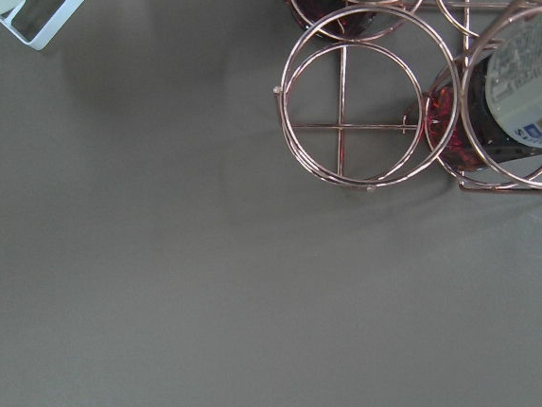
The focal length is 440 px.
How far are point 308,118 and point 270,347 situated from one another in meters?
0.18

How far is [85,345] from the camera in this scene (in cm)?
34.2

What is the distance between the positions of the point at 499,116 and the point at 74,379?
0.34m

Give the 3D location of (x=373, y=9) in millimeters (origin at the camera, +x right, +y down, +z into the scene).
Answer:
(54, -102, 232)

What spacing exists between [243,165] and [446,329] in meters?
0.20

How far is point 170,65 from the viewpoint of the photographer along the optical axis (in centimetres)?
33.2

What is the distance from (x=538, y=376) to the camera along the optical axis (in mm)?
330

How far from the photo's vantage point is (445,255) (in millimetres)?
330

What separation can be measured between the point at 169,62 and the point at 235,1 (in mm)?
67

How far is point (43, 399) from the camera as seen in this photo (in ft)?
1.13

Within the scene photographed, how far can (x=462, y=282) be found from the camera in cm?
33.0

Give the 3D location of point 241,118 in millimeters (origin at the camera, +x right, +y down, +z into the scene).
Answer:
(-22, -64, 332)

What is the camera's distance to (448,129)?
0.23m

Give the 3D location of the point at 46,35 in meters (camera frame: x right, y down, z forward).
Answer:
(-0.167, -0.125, 0.329)

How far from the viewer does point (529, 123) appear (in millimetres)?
199

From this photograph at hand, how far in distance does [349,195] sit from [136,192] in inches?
6.35

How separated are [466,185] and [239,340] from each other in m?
0.21

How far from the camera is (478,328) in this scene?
331mm
